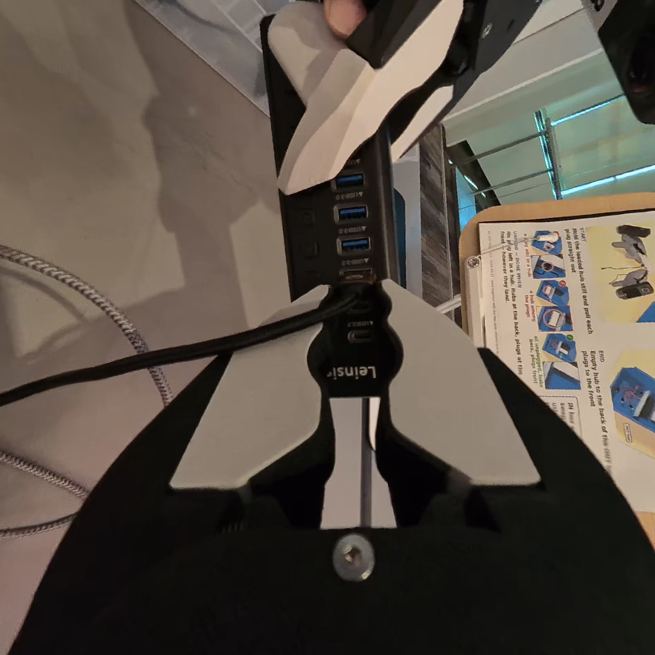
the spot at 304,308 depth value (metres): 0.115
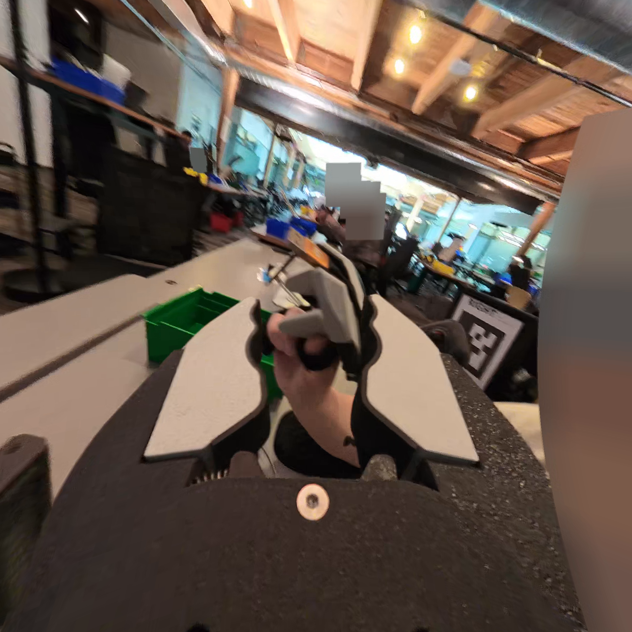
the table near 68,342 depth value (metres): 0.501
